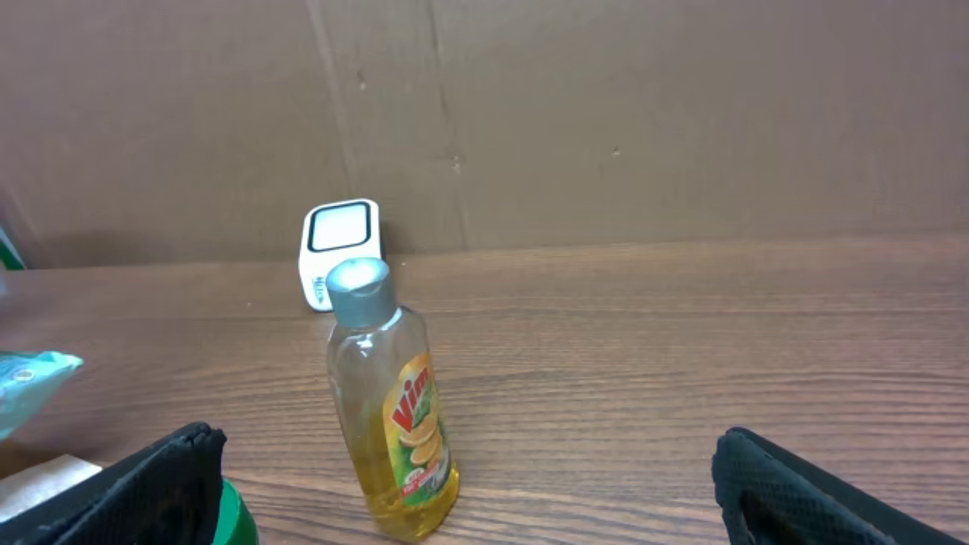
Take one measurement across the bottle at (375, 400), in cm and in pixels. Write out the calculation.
True size ≈ 5.1 cm
Edge pixels: (339, 409), (436, 387)
Size in the image = sqrt((436 - 339)^2 + (409 - 387)^2) = 99 px
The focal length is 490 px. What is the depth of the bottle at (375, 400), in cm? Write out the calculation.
Depth = focal length * true size / size in the image = 490 * 5.1 / 99 = 25.2 cm
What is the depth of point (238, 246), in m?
0.75
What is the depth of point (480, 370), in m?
0.42
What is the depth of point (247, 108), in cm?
63.8
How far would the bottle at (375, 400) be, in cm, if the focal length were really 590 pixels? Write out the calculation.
Depth = focal length * true size / size in the image = 590 * 5.1 / 99 = 30.4 cm
